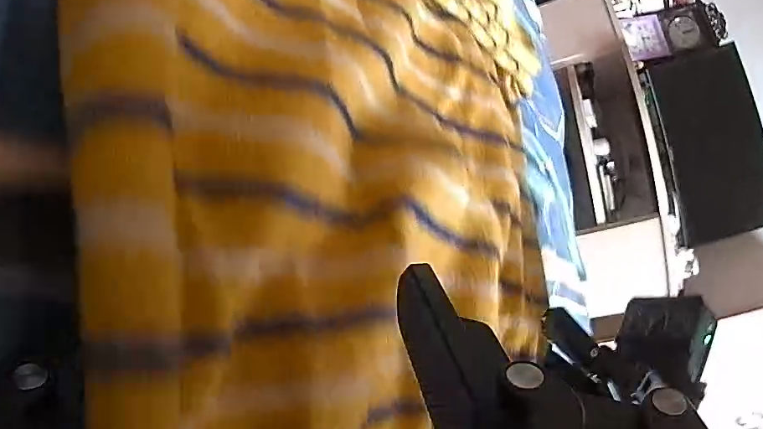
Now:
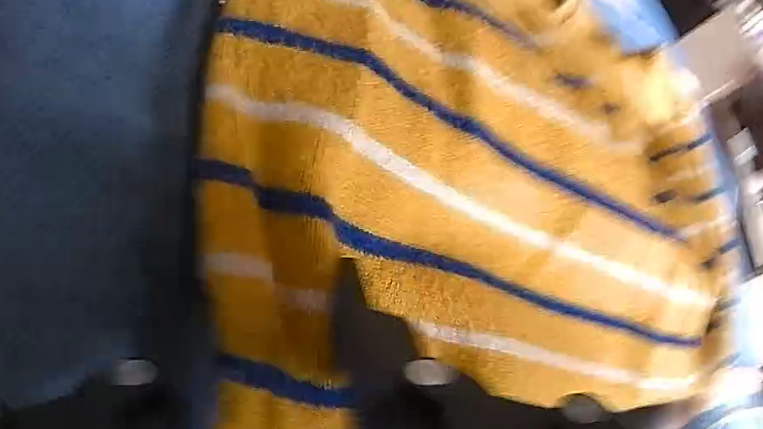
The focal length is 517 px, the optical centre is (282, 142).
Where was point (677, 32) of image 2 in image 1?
[538, 1]
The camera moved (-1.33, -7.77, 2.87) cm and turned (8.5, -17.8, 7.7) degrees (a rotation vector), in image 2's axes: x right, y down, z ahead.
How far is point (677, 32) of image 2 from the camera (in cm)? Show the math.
Match in image 1: (538, 1)
Lens distortion: too large to triangulate
Estimated depth ≈ 169.2 cm
